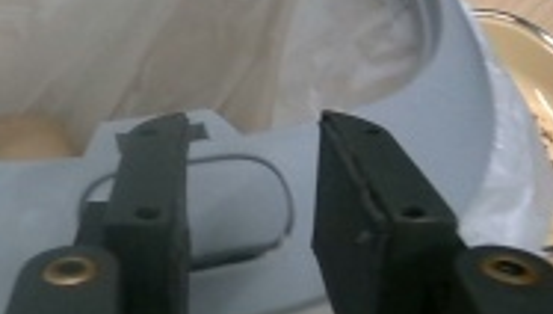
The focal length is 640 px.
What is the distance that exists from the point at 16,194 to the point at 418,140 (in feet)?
0.291

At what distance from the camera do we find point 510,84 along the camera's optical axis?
18.4 cm

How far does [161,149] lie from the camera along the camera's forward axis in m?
0.092

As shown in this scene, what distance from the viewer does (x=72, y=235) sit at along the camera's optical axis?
11.8 centimetres

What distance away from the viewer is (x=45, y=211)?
11.9 centimetres

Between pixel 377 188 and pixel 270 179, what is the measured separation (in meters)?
0.053

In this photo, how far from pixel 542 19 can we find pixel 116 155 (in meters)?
0.566

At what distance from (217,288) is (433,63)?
0.267ft

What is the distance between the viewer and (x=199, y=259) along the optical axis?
0.123 meters

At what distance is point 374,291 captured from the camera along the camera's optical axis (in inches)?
3.16

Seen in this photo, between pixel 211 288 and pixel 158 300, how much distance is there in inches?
1.81

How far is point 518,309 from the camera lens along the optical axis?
0.068m

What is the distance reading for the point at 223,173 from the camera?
13.2cm

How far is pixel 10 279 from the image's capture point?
112 mm

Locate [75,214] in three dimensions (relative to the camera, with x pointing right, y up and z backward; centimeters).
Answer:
(-3.9, -1.1, -12.0)

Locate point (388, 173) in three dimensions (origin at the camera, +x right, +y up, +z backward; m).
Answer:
(0.014, -0.002, -0.086)

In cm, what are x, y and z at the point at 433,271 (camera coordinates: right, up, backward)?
(1.8, -1.3, -7.8)

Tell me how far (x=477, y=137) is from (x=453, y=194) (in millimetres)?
18
